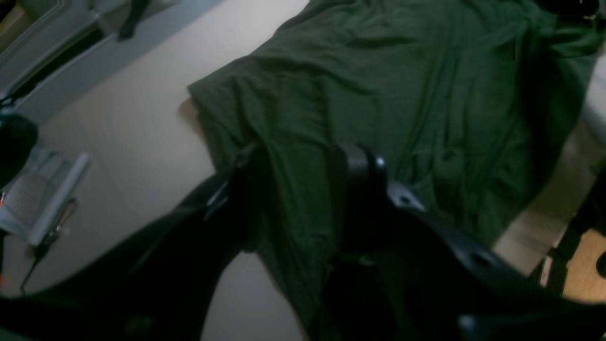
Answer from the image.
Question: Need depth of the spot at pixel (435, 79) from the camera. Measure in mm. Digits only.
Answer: 311

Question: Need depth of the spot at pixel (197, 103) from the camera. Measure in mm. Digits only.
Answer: 349

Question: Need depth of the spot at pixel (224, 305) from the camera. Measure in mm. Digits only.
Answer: 250

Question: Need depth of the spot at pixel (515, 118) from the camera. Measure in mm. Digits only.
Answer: 276

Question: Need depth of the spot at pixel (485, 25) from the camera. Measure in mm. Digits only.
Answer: 330

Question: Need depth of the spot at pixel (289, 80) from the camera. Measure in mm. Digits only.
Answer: 339

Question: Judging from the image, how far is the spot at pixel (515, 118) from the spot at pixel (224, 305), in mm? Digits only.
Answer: 360

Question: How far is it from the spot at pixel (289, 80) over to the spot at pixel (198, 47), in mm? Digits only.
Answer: 182

